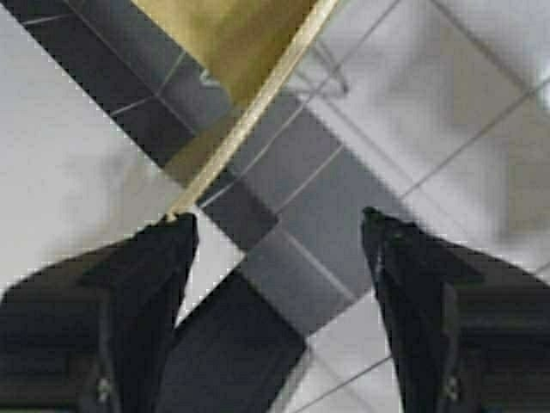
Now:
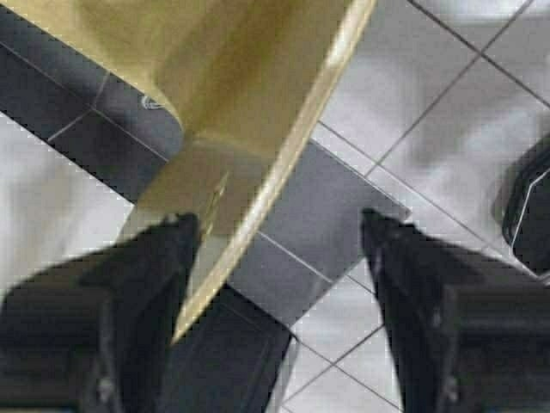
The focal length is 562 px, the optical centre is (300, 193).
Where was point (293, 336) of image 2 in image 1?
[307, 349]
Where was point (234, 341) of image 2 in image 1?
[251, 341]
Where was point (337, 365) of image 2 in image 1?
[349, 384]
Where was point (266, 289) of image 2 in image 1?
[290, 295]
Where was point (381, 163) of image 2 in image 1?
[420, 186]
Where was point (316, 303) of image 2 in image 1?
[337, 317]
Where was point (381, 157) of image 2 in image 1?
[419, 177]
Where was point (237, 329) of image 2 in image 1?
[256, 331]
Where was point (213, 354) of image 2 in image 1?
[229, 348]
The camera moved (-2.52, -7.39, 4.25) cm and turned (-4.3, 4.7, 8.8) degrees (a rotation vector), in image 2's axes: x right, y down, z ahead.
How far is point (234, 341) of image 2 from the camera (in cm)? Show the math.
In image 1: (251, 341)
Lens distortion: small
Corrected for the turn = (251, 341) rotated by (4.3, -4.7, -8.8) degrees = (225, 307)
Disparity in y = 307 − 341 = -34 px
Pixels from centre = 307 − 193 = 114 px
Depth = (focal length × move down − pixels from centre × move ahead) ÷ disparity = (562 × (-7.39) − 114 × 4.25) ÷ (-34) = (-4153.18 − 484.5) ÷ (-34) = -4637.68 ÷ (-34) = 136.4 cm
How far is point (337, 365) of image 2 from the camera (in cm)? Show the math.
In image 1: (349, 384)
Lens distortion: small
Corrected for the turn = (349, 384) rotated by (4.3, -4.7, -8.8) degrees = (327, 331)
Disparity in y = 331 − 365 = -34 px
Pixels from centre = 331 − 193 = 138 px
Depth = (focal length × move down − pixels from centre × move ahead) ÷ disparity = (562 × (-7.39) − 138 × 4.25) ÷ (-34) = (-4153.18 − 586.5) ÷ (-34) = -4739.68 ÷ (-34) = 139.4 cm
